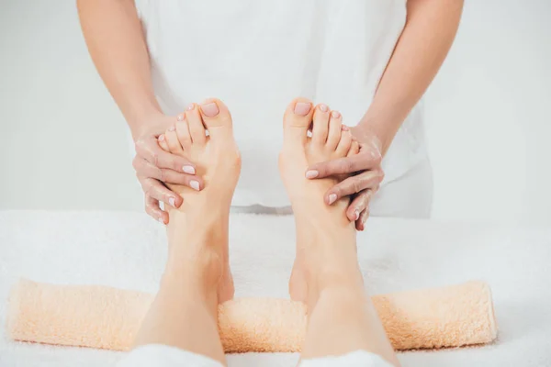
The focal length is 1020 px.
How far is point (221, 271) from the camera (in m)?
1.20
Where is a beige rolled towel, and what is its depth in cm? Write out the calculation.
Pixel: (246, 316)
Opposite edges: (7, 316), (492, 320)
Apparent size = sqrt((492 - 7)^2 + (320 - 316)^2) = 485 px
Real size: about 52.0 cm
Distance = focal length * real size / apparent size = 1020 * 52.0 / 485 = 109.4 cm
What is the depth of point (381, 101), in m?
1.34
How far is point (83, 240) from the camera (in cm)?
133.0
